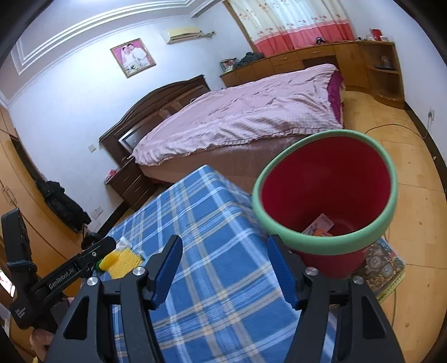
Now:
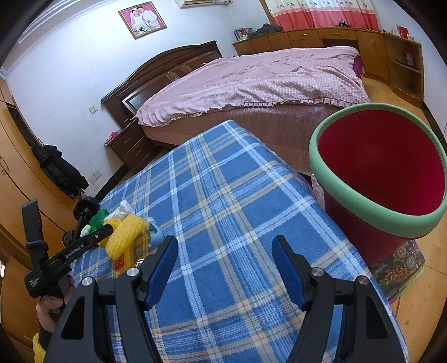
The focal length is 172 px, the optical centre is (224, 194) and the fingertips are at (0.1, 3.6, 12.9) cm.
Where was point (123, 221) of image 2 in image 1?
[122, 252]
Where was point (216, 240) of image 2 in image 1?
[184, 263]
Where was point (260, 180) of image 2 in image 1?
[217, 218]
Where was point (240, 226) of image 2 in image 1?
[200, 253]
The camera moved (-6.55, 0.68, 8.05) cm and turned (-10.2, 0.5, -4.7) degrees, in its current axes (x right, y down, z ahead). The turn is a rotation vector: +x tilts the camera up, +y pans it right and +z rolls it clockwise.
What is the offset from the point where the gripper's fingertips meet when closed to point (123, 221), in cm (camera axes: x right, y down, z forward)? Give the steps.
Match in image 1: (122, 252)
Lens distortion: too large to triangulate
Depth by eye ≈ 23.6 cm
Right of the camera ≈ -16.0 cm
Down from the camera ≈ 4.4 cm
From the fingertips = (right, down, depth) - fingertips = (-16.0, 4.4, 23.6) - (0.1, 3.6, 12.9) = (-16.1, 0.8, 10.7) cm
Would the fingertips close on that exact spot? no
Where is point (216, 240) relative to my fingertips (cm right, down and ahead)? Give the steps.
Match in image 1: (184, 263)
Lens distortion: too large to triangulate
Depth by eye ≈ 19.8 cm
Right of the camera = (x - centre x) · depth / focal length = (216 - 224) · 19.8 / 172 = -0.9 cm
Down from the camera = (y - centre y) · depth / focal length = (240 - 194) · 19.8 / 172 = 5.3 cm
From the fingertips = (right, down, depth) - fingertips = (-0.9, 5.3, 19.8) - (0.1, 3.6, 12.9) = (-1.0, 1.7, 6.9) cm
Would the fingertips close on that exact spot? no
